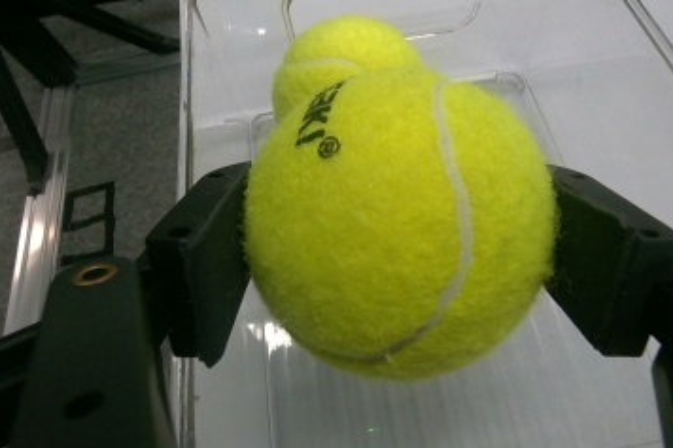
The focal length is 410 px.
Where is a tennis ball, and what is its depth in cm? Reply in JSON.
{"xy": [401, 216], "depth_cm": 7.3}
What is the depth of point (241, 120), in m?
0.219
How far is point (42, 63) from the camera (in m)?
1.084
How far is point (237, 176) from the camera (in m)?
0.098
